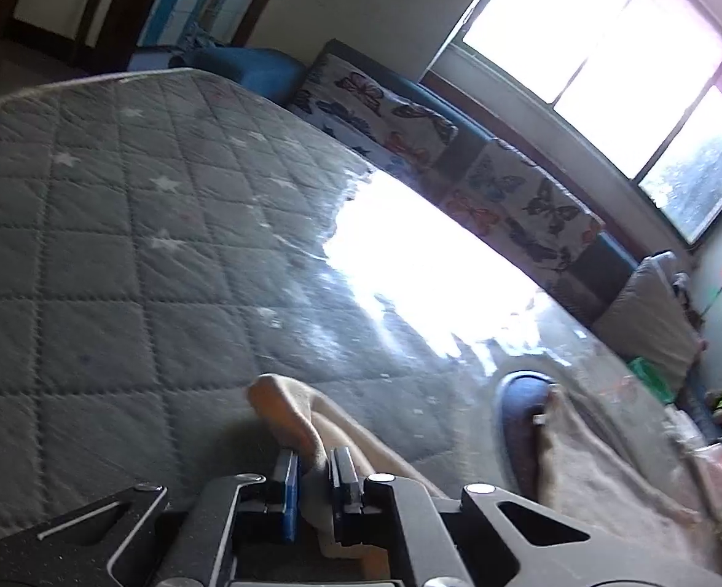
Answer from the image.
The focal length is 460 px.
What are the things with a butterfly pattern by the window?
They are cushions on a sofa.
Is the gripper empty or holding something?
Holding a beige cloth
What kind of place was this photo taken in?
A living room
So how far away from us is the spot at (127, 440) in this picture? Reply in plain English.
The spot at (127, 440) sits about 0.152 m away.
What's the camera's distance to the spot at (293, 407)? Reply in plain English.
About 0.164 m.
